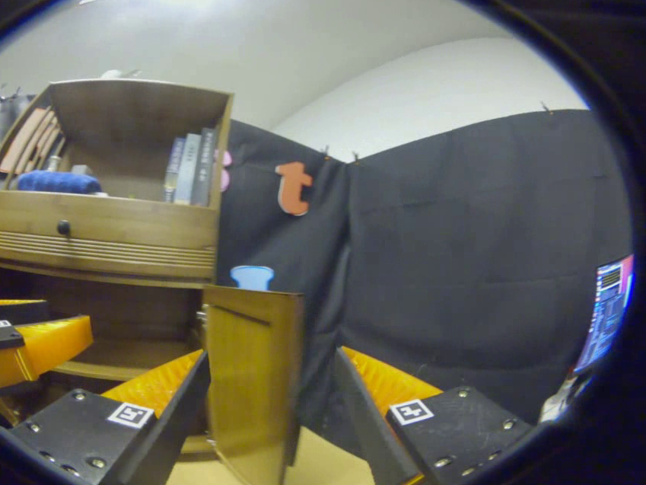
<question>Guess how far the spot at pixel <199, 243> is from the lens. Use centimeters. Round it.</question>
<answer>39 cm</answer>
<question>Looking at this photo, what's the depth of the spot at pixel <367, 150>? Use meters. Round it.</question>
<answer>1.32 m</answer>
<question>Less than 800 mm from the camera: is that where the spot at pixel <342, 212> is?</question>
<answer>No</answer>
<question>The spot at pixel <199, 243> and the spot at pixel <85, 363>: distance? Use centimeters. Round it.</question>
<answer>39 cm</answer>
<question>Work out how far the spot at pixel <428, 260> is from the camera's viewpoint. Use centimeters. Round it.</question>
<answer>87 cm</answer>
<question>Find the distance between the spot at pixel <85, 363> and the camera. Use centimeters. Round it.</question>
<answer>25 cm</answer>
